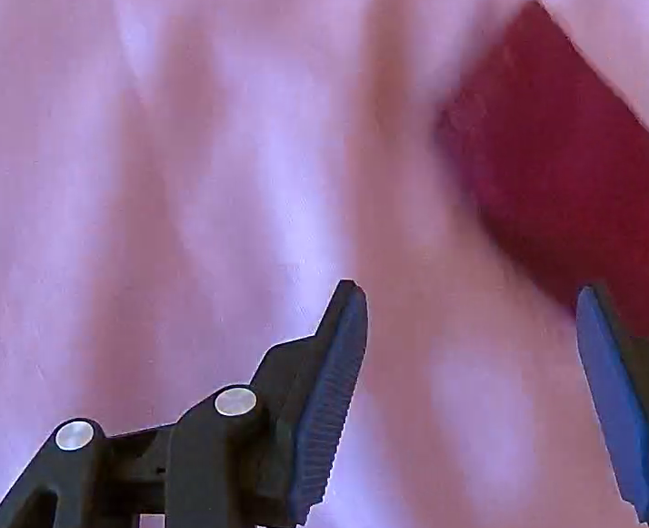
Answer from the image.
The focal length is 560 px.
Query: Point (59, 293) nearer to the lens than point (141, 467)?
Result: nope
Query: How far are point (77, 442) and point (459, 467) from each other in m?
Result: 0.088 meters
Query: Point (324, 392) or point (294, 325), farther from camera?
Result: point (294, 325)
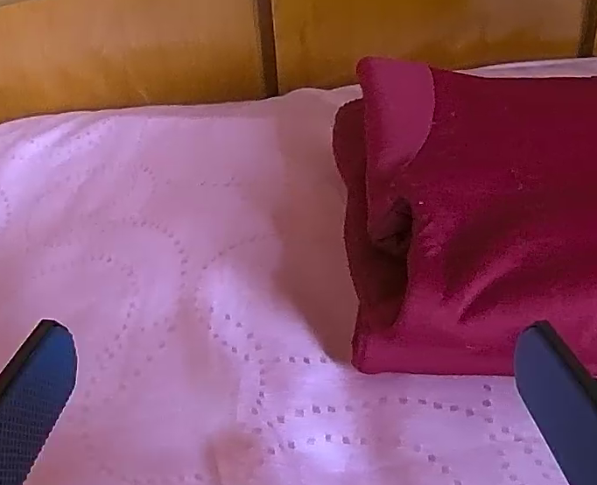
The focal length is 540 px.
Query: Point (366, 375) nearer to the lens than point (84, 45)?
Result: yep
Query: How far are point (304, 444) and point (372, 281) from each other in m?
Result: 0.084 meters
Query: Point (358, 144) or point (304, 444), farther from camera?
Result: point (358, 144)
